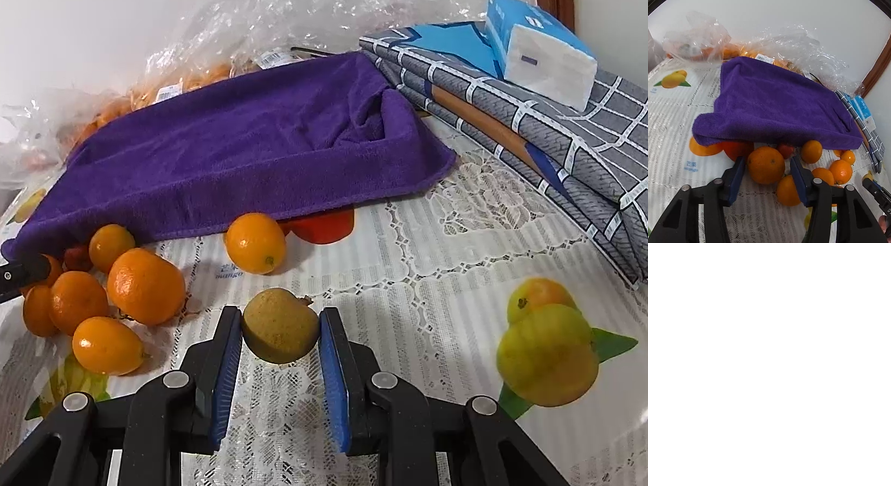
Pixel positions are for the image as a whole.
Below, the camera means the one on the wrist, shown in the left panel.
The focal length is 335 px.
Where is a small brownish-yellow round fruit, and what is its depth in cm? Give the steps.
Position in the image: (279, 325)
Edges: (244, 331), (318, 320)
Size in the image = sqrt((318 - 244)**2 + (331 - 320)**2) = 75 px
Physical size ~ 2.5 cm
Distance = focal length * physical size / size in the image = 335 * 2.5 / 75 = 11.2 cm
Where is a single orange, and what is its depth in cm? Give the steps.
Position in the image: (255, 243)
Edges: (241, 215), (270, 273)
Size in the image = sqrt((270 - 241)**2 + (273 - 215)**2) = 65 px
Physical size ~ 3.4 cm
Distance = focal length * physical size / size in the image = 335 * 3.4 / 65 = 17.5 cm
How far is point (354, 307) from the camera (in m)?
0.15
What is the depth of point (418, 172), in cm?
18.2
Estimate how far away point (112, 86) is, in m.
0.51
